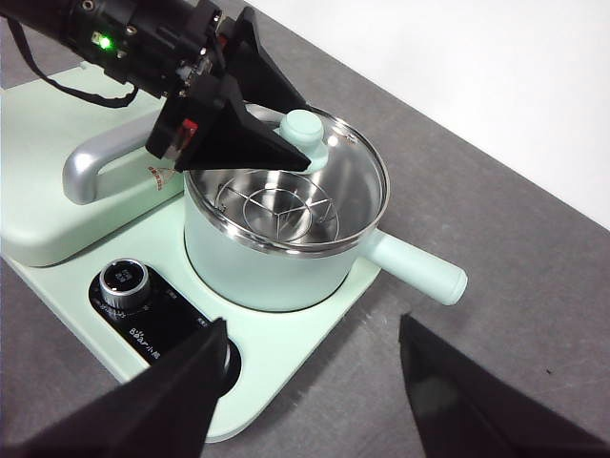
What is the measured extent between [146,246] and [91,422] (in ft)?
0.981

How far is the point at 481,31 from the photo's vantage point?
1.901 feet

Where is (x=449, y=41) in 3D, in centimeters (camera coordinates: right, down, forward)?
(19.3, -26.2, 61.0)

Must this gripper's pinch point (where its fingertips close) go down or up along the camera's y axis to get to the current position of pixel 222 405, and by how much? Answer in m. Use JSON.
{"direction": "down", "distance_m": 0.092}

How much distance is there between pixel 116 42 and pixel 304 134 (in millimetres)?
122

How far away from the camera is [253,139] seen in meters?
0.266

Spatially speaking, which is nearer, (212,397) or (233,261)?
(212,397)

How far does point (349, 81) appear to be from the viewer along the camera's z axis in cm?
69.5

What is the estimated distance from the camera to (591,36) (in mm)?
511

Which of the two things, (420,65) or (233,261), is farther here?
(420,65)

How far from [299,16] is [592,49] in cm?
44.1

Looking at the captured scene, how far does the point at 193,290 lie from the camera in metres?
0.342

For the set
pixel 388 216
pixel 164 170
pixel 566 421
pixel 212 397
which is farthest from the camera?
pixel 388 216

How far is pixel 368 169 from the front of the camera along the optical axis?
35.1 cm

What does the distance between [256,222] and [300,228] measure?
0.126 feet

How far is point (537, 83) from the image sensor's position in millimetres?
572

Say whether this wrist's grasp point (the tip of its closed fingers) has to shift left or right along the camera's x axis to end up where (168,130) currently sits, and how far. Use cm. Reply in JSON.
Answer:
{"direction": "left", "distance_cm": 8.4}

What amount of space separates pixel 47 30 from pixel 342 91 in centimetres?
48.9

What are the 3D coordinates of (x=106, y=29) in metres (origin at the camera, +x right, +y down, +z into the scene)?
(-0.112, -0.107, 0.234)

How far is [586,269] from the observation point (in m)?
0.551

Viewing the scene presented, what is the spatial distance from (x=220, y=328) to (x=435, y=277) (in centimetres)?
24.6

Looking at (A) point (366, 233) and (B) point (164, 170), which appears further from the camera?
(B) point (164, 170)

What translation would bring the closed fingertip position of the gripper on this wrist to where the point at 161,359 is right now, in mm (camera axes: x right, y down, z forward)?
(-35, 0, -27)

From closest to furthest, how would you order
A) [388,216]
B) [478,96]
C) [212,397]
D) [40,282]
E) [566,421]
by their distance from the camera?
[566,421]
[212,397]
[40,282]
[388,216]
[478,96]

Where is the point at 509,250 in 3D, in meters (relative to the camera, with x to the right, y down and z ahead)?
(0.246, 0.029, 0.540)

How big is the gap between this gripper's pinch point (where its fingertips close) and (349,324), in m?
0.306

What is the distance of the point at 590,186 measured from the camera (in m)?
0.599
